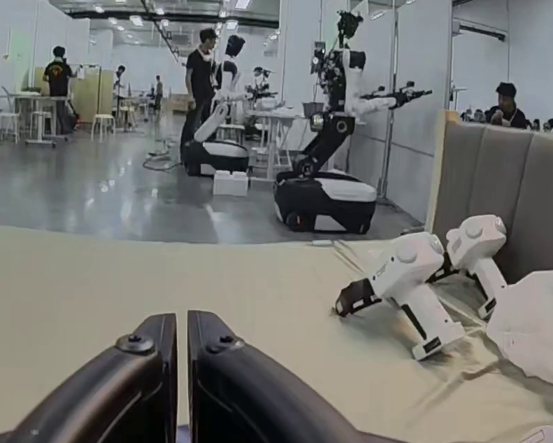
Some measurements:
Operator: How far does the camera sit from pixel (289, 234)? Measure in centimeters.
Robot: about 271 cm
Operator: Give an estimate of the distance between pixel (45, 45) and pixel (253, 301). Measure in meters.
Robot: about 7.54 m
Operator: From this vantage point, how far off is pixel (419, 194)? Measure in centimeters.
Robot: about 297 cm
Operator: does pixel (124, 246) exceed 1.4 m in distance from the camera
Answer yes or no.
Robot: no
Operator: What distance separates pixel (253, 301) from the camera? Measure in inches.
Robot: about 30 in
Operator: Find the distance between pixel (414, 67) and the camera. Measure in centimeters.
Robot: about 294 cm
